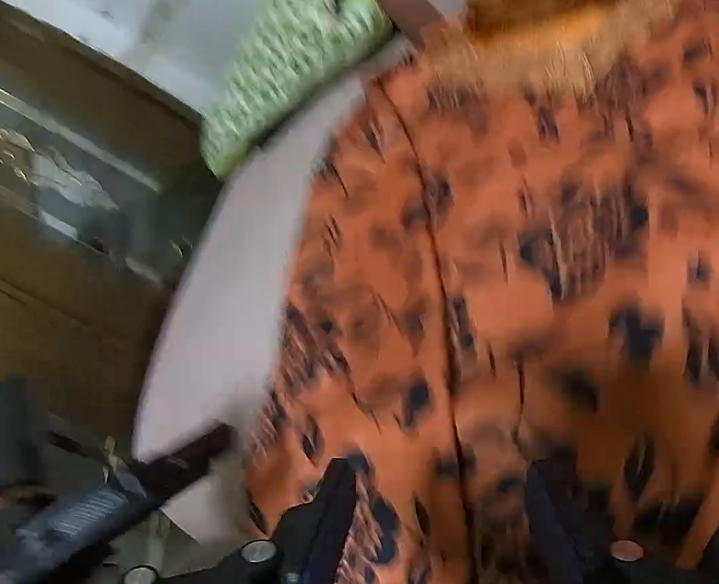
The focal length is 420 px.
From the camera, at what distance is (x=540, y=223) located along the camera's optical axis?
0.623 feet

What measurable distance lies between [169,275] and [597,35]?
122.7cm

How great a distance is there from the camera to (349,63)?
24.84 inches

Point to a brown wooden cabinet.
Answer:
[22,208]

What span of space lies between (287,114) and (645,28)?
2.110 feet

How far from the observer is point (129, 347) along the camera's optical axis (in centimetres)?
110.5

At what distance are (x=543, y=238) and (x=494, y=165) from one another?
0.254 feet

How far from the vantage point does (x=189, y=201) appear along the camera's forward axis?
123.8 cm

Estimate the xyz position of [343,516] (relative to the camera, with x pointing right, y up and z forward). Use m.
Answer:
(-0.006, -0.058, 0.099)

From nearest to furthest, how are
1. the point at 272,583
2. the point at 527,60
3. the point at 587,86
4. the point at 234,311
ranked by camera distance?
1. the point at 272,583
2. the point at 587,86
3. the point at 527,60
4. the point at 234,311

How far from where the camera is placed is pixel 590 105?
0.694 ft

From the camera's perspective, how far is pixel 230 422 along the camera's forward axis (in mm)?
336

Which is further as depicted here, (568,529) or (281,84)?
(281,84)

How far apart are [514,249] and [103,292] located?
119.9cm

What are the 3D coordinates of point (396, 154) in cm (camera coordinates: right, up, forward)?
(2.6, 11.1, 32.6)

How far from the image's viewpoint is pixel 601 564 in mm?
60

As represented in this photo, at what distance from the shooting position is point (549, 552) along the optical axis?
0.248 ft

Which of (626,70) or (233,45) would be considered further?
(233,45)
